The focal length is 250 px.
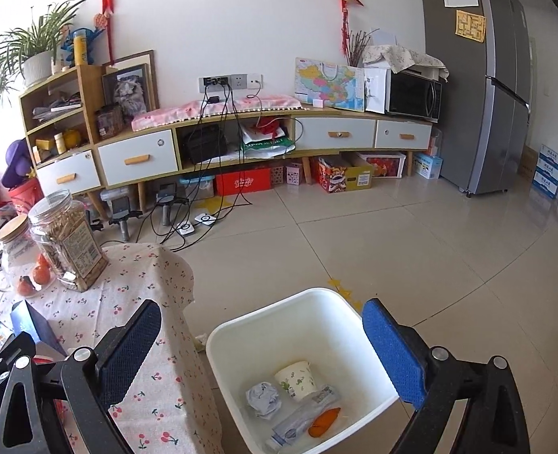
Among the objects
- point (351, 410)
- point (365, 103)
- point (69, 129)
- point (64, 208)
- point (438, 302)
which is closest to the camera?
point (64, 208)

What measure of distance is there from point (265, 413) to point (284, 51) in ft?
5.005

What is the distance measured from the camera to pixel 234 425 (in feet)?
1.309

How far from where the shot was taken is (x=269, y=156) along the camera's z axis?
3.646 ft

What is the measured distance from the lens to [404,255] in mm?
853

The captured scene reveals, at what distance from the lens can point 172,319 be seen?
305 mm

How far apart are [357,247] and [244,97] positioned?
0.849m

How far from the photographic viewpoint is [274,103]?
3.472 ft

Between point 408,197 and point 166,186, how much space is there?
1259mm

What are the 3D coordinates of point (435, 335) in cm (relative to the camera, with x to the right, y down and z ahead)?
(45.5, 30.3, 56.2)

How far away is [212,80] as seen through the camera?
42.19 inches

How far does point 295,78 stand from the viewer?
121.5cm

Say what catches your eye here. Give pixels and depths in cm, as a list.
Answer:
- orange peel (325, 422): 38.8 cm
- crumpled paper ball (261, 400): 40.5 cm
- plastic bottle (295, 422): 37.4 cm
- paper cup (297, 379): 43.9 cm
- white bin (223, 333): 32.8 cm

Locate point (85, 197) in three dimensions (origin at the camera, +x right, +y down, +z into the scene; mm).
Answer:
(-993, -159, 994)

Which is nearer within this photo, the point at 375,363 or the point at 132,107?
the point at 375,363

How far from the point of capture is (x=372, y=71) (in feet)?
3.700

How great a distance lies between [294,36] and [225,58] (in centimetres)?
40.8

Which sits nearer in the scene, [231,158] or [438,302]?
[438,302]
